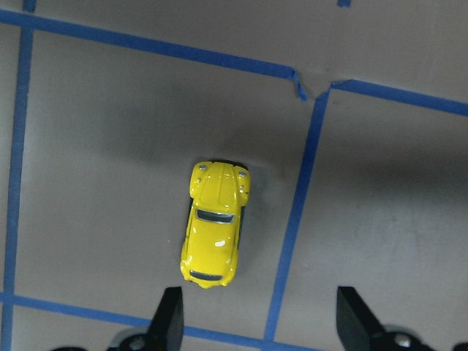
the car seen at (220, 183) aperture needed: 4.3cm
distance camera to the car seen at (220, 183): 26.1cm
